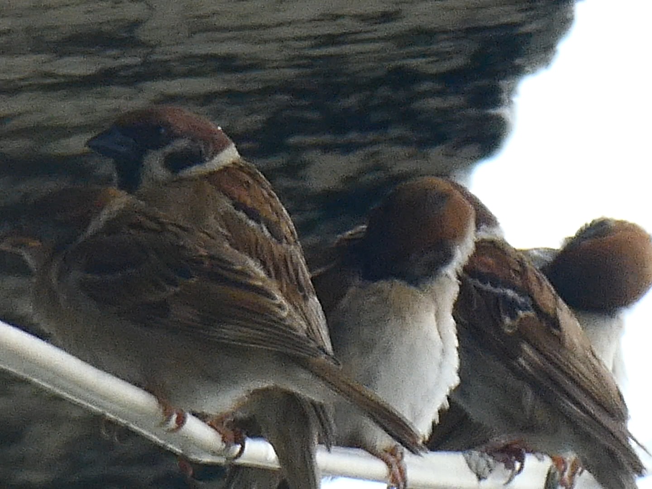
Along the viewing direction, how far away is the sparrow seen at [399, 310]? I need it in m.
About 0.475 m from the camera.
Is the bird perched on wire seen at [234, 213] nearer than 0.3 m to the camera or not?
no
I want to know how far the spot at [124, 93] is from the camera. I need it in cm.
It's 63.3 cm away.
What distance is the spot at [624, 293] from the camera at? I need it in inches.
It's about 22.0 in away.
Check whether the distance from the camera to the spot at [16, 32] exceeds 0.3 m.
yes
